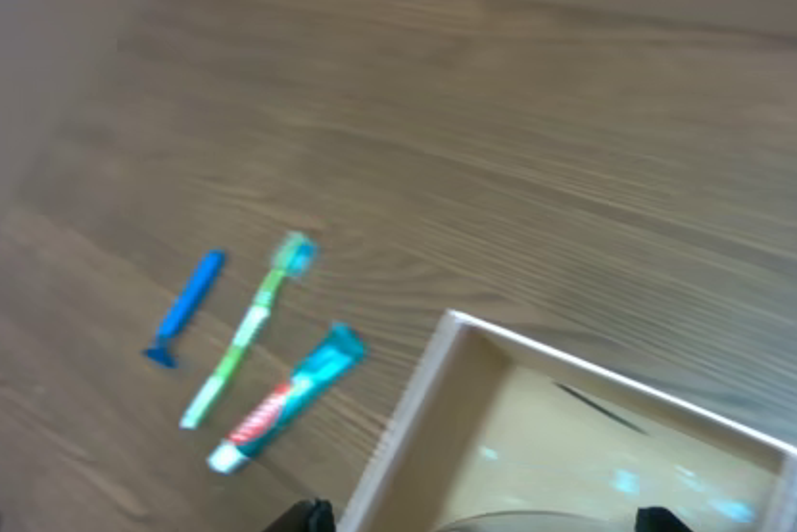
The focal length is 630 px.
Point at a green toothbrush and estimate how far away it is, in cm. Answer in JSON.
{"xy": [296, 254], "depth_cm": 54.1}
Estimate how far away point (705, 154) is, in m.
0.437
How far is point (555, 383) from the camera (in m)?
0.419
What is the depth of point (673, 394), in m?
0.389
